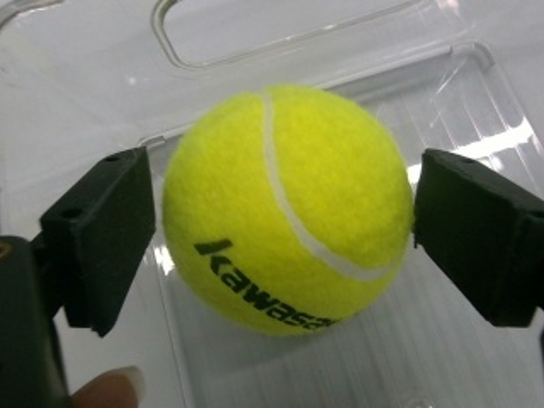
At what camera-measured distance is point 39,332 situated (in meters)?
0.05

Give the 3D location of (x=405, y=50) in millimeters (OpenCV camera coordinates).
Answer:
(52, -61, 146)

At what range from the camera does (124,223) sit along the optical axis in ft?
0.28

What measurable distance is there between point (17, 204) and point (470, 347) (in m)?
0.17

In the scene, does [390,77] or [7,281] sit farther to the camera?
[390,77]

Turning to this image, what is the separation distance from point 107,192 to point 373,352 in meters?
0.10

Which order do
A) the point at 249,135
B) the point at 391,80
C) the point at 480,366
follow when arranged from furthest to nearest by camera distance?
the point at 391,80
the point at 480,366
the point at 249,135

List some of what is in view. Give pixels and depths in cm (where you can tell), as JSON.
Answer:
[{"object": "clear plastic tray", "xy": [70, 102]}, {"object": "yellow tennis ball", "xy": [283, 186], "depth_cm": 7.9}]

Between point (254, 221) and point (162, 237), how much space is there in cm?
6.4

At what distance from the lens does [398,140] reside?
0.453ft

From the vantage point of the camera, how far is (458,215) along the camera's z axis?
8.9cm

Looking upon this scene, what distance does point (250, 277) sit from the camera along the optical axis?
0.08 meters

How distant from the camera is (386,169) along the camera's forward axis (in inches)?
3.44

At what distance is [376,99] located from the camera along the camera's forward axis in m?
0.14

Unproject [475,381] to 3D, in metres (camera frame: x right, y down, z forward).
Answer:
(0.064, 0.057, 0.118)

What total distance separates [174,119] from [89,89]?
0.04 meters

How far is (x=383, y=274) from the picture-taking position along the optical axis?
3.56 inches
